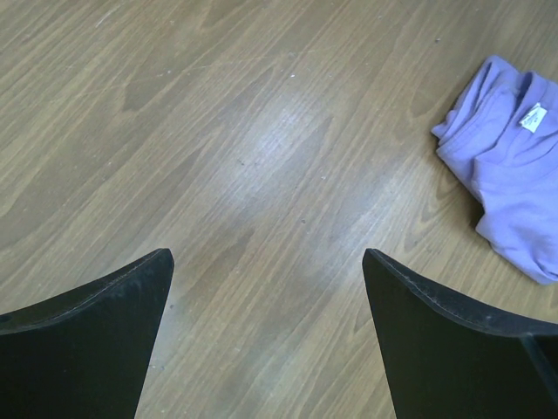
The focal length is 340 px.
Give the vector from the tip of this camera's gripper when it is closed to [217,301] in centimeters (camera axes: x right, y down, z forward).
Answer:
(-4.8, 5.6, 14.1)

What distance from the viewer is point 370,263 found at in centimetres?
14.1

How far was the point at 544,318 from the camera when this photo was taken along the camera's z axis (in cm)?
35.2

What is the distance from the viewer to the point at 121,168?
0.287 meters

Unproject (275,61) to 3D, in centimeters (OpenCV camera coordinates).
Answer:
(-0.6, -14.6, 32.7)

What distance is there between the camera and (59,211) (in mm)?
274

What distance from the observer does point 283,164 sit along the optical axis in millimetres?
316

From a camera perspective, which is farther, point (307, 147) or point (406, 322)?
point (307, 147)

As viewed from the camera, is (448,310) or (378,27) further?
(378,27)

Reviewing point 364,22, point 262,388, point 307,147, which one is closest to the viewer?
point 262,388

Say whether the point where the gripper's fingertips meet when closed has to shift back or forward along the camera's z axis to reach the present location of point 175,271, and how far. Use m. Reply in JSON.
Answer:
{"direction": "forward", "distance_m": 0.137}

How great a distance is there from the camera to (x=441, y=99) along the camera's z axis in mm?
360

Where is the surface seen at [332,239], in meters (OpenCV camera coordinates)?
(0.047, 0.024, 0.317)

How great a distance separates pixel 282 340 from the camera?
0.296m

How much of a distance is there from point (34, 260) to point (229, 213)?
158 millimetres

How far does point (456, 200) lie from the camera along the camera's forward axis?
0.348 metres

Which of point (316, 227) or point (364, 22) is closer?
point (316, 227)

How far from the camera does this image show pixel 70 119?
28.4 cm

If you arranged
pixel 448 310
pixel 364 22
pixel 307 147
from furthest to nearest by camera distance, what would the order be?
pixel 364 22, pixel 307 147, pixel 448 310

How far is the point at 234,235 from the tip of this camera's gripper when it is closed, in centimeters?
15.4

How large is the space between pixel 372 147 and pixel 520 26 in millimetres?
250

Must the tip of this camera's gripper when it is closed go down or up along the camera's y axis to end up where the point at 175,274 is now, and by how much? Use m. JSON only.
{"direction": "down", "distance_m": 0.032}

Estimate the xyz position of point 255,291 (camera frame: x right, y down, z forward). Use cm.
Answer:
(-2.3, 6.7, 29.7)

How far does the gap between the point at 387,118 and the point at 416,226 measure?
11.2 cm

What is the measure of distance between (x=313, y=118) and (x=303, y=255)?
5.15 inches

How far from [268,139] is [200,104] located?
6.9 centimetres

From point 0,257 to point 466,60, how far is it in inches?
18.96
